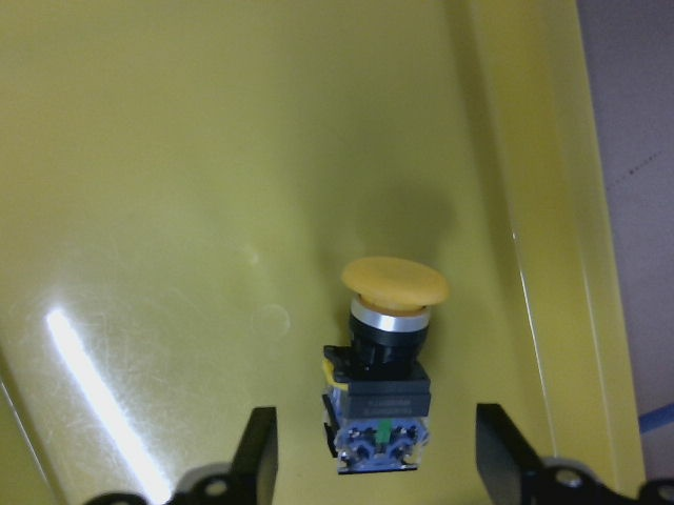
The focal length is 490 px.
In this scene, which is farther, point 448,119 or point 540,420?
point 540,420

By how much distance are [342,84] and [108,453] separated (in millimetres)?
181

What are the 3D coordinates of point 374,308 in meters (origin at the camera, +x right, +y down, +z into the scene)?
(0.013, 0.020, 0.175)

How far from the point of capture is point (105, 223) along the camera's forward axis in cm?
19.0

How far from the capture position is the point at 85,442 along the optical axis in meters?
0.204

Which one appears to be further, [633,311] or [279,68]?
[633,311]

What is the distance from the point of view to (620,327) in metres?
0.197

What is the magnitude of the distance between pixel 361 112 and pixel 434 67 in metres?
0.034

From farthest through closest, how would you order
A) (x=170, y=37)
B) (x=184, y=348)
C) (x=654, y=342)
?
(x=654, y=342)
(x=184, y=348)
(x=170, y=37)

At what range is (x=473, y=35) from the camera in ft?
0.632

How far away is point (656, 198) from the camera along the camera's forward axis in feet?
0.698

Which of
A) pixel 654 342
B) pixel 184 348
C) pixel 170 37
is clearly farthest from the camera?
pixel 654 342

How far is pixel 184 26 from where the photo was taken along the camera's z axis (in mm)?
181

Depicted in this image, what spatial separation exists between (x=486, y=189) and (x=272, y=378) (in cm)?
12.0

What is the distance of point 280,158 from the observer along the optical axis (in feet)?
0.633

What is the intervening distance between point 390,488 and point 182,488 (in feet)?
0.462

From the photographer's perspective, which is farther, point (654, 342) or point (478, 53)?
point (654, 342)

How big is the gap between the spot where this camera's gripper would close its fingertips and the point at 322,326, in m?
0.056

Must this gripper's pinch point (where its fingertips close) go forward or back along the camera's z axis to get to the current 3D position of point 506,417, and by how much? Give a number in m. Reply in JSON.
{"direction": "back", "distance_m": 0.019}

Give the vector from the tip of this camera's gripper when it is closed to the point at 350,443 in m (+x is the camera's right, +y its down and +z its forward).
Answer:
(-0.008, 0.013, 0.021)

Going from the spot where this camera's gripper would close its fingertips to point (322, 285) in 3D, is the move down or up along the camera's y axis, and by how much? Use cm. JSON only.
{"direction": "up", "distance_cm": 4.4}

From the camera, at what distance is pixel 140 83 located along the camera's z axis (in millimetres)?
183

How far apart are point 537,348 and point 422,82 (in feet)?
0.408

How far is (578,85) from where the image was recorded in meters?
0.186

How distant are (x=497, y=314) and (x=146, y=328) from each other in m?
0.148

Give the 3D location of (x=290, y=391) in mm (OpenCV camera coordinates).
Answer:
(-21, 60, 210)

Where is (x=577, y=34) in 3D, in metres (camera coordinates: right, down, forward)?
(0.089, -0.082, 0.183)
